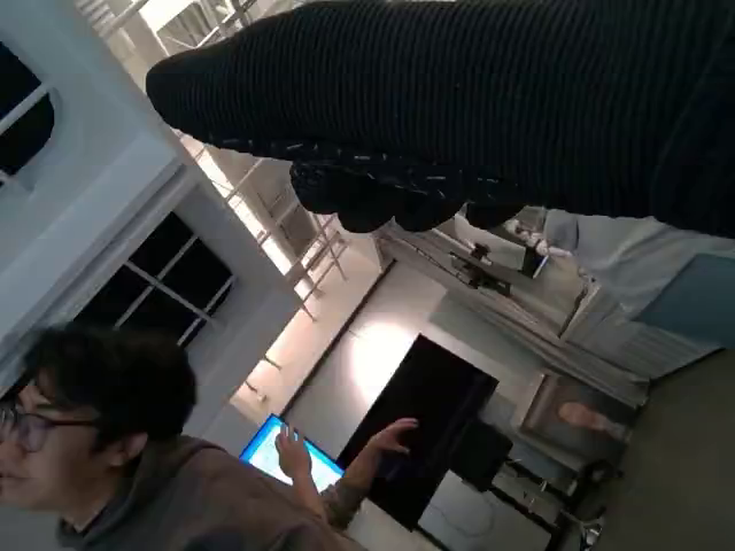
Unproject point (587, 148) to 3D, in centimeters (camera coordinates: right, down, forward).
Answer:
(2.8, -1.6, 5.8)

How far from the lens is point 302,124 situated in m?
0.075

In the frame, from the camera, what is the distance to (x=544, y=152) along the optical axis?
0.062 meters

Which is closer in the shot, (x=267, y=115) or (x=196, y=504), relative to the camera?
(x=267, y=115)

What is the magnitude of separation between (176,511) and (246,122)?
581 mm

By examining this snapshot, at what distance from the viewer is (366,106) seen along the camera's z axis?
69 millimetres

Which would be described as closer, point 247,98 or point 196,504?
point 247,98

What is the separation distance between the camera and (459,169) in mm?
69

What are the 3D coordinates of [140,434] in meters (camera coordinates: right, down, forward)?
(-0.291, 0.207, 0.592)

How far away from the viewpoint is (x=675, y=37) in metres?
0.050

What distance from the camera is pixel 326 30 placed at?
0.070 metres

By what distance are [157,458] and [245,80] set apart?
62.7cm

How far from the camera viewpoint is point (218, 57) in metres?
0.080

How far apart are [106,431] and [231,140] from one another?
1.982ft

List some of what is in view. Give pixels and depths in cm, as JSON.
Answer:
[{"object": "person", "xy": [128, 458], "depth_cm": 58.6}]

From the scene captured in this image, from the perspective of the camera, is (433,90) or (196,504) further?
(196,504)

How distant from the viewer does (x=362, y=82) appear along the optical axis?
2.68 inches
